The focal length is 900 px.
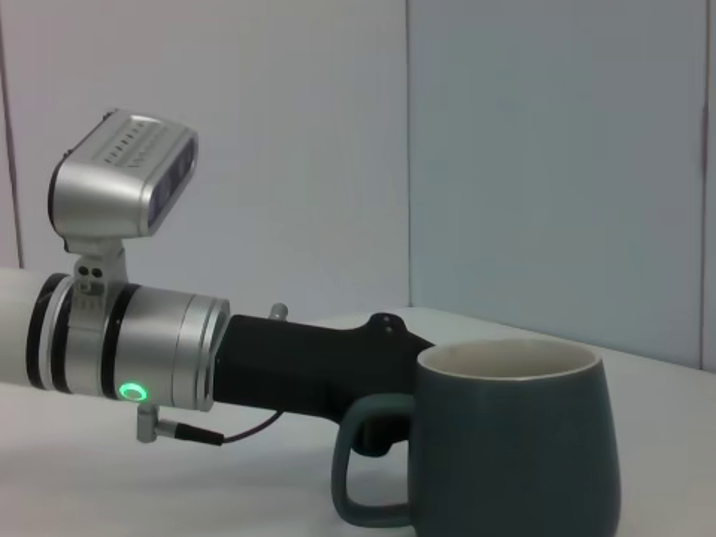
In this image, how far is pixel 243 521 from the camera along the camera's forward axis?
0.447 m

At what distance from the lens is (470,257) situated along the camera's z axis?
92.2cm

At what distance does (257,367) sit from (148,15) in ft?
1.587

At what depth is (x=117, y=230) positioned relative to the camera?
407 mm

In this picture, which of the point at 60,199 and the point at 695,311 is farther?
the point at 695,311

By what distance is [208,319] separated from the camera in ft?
1.445

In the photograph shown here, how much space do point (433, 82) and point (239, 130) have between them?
0.208 meters

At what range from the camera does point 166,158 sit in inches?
16.78

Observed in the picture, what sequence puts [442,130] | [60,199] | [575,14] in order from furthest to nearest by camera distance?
[442,130] > [575,14] > [60,199]

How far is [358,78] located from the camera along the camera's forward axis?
0.935 metres

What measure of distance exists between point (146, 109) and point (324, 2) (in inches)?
8.23

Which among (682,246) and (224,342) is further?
(682,246)

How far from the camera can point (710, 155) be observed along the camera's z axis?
0.672m

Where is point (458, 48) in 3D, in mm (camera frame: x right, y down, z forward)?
(100, -218, 895)

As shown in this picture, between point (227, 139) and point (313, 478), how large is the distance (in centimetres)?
45.2

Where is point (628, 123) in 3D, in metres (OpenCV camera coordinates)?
(0.222, -0.119, 0.732)

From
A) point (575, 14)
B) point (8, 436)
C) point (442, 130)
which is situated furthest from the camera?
point (442, 130)

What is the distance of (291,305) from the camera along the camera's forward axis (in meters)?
0.942

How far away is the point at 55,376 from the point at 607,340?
0.497 meters

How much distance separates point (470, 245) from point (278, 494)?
487 millimetres

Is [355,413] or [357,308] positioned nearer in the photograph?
[355,413]

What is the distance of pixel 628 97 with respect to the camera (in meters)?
0.729

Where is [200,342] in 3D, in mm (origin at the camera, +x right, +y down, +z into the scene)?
(-74, 35, 434)
